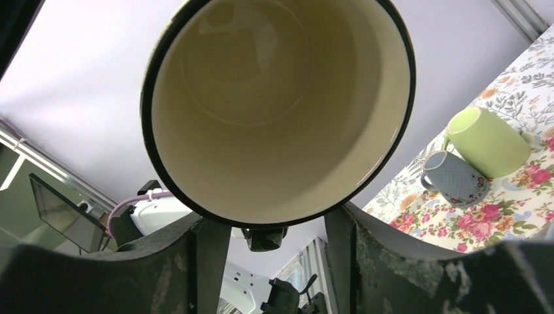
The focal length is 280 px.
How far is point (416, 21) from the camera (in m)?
0.650
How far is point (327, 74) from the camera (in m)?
0.123
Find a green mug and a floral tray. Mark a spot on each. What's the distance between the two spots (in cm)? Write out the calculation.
Green mug: pixel (489, 143), depth ~ 42.8 cm
Floral tray: pixel (514, 209), depth ~ 39.7 cm
Offset in the image plane ~ 9.6 cm
Depth offset = 42.8 - 39.7 = 3.1 cm
Distance = sqrt(offset in the image plane**2 + depth offset**2) = sqrt(9.6**2 + 3.1**2) = 10.1 cm
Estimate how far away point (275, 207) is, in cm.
10.9
